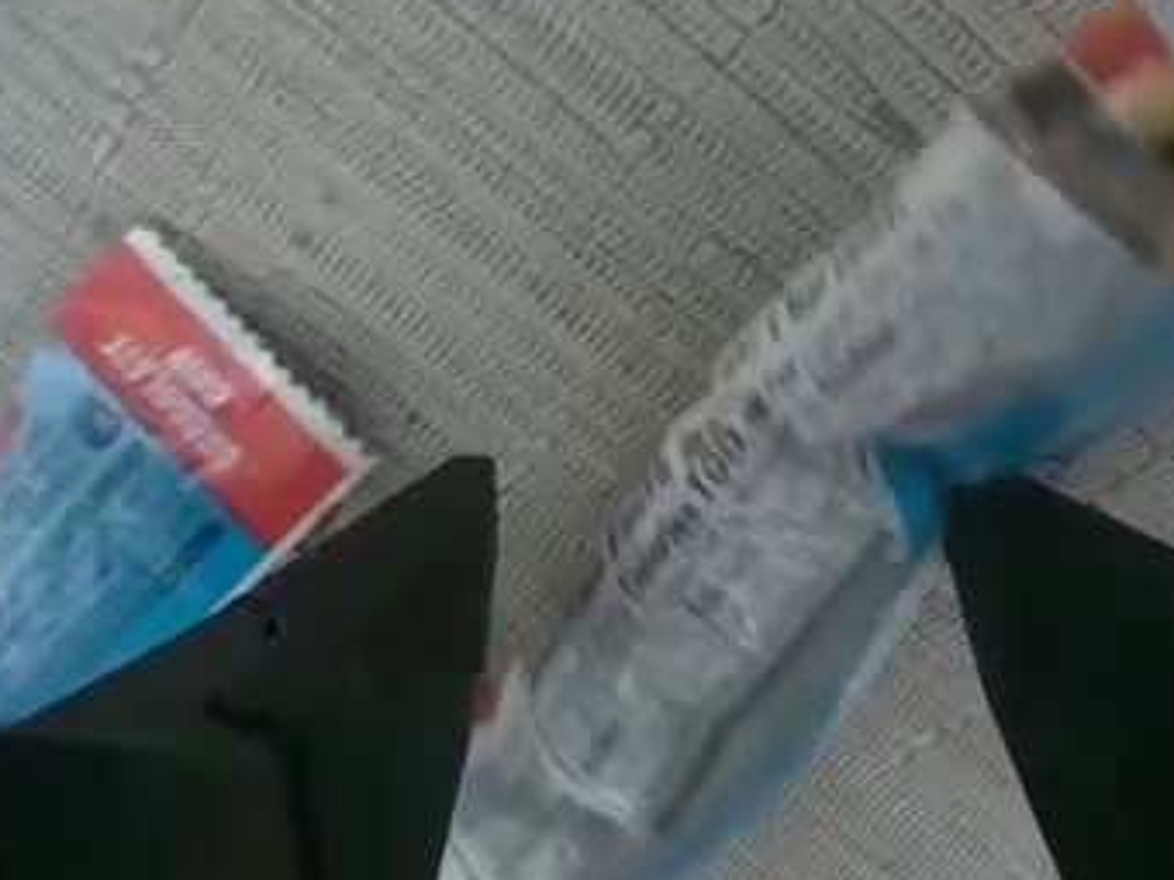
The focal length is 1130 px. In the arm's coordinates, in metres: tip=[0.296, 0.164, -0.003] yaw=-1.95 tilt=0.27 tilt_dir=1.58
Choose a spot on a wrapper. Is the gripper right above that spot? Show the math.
Wrapper: pixel (177, 460)
Going straight down, the gripper lands at: (730, 498)
Gap right in the picture: about -0.061 m
Gap up in the picture: about -0.005 m, ignoring height (the point only appears above the landing spot because of the viewpoint)
Picture right, in the arm's axes = (cos(yaw), sin(yaw)) = (cos(-1.95), sin(-1.95)) = (-0.370, -0.929)
Picture up, in the arm's axes = (-sin(yaw), cos(yaw)) = (0.929, -0.370)
Move = gap right * picture right + gap up * picture up = -0.061 * (-0.370, -0.929) + (-0.005) * (0.929, -0.370) = (0.018, 0.059) m
Goal = tip + move = (0.296, 0.164) + (0.018, 0.059) = (0.314, 0.223) m
Length of the move = sqrt(0.018^2 + 0.059^2) = 0.062 m
Lined up (within 0.02 m)? 0.062 >= 0.02, so no
